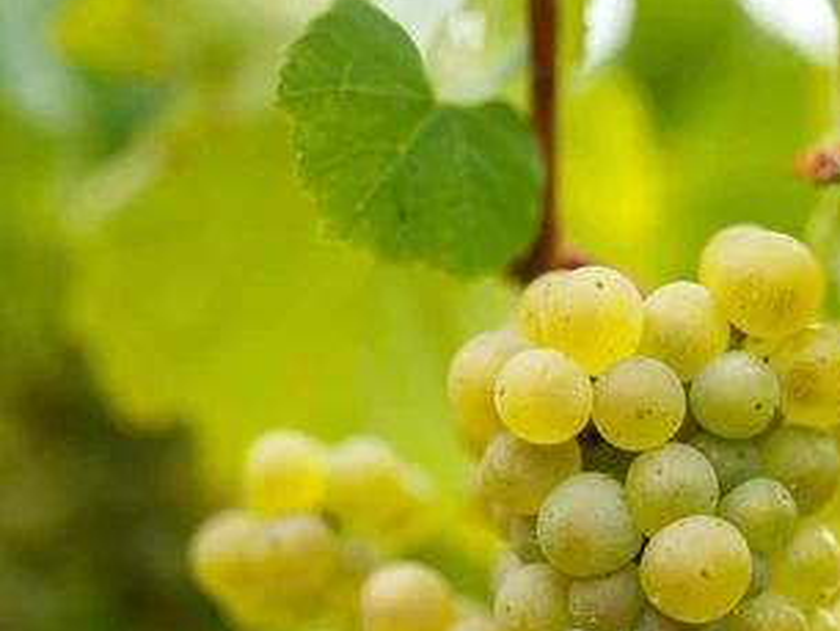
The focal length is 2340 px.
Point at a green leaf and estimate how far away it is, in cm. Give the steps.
Pixel: (406, 150)
Edge pixels: (296, 42), (516, 254)
Size in pixels = √((516 - 296)² + (254 - 42)²) = 306 px
Physical size ≈ 3.7 cm
Depth = focal length · physical size / size in pixels = 2340 · 3.7 / 306 = 28.3 cm
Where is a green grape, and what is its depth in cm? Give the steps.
Pixel: (480, 381)
Edge pixels: (466, 442), (497, 329)
Size in pixels = √((497 - 466)² + (442 - 329)²) = 117 px
Physical size ≈ 1.4 cm
Depth = focal length · physical size / size in pixels = 2340 · 1.4 / 117 = 28.0 cm
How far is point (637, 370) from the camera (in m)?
0.26
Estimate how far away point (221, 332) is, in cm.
39.6
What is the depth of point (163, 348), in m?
0.40
